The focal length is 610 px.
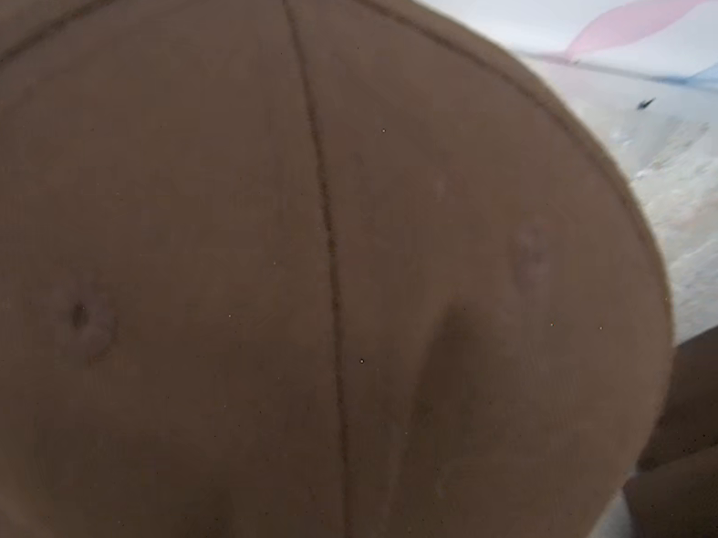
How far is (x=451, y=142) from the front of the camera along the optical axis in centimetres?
8.5

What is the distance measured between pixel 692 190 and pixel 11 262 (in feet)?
0.985

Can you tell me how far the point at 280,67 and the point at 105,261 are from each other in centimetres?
3.2

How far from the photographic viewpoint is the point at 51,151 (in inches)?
2.80

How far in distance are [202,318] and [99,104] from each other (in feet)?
0.093

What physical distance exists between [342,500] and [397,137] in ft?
0.141

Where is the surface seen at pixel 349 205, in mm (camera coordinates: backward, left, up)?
(-74, 2, 7)

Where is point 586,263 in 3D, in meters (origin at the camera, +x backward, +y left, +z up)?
(-0.093, -0.031, 0.000)

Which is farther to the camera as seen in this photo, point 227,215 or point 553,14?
point 553,14

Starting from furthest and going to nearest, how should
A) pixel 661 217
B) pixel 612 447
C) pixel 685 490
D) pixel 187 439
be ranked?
pixel 661 217
pixel 685 490
pixel 612 447
pixel 187 439

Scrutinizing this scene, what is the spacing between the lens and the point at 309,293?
70mm

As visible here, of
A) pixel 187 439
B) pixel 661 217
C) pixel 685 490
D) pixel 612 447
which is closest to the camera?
pixel 187 439

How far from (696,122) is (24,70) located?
1.010 ft

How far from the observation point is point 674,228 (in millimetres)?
294

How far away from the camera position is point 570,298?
90 millimetres

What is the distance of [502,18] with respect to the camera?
302mm

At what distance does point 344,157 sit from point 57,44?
3.9 cm

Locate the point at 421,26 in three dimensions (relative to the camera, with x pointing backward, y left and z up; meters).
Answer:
(-0.097, -0.008, 0.033)

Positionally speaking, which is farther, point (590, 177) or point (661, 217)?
point (661, 217)

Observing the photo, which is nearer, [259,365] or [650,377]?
[259,365]

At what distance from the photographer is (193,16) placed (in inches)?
3.21

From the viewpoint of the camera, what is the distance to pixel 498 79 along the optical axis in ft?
0.321

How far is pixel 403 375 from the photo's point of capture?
0.075 metres
